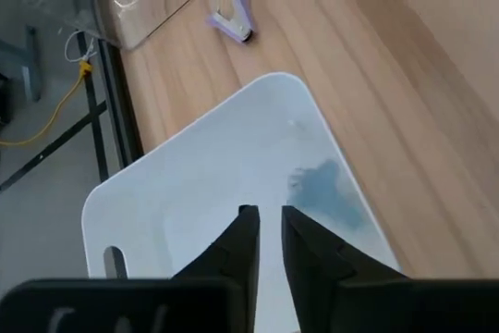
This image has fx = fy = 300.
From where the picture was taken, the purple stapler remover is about 28 centimetres away.
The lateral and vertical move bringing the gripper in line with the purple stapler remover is 2 centimetres left and 9 centimetres up.
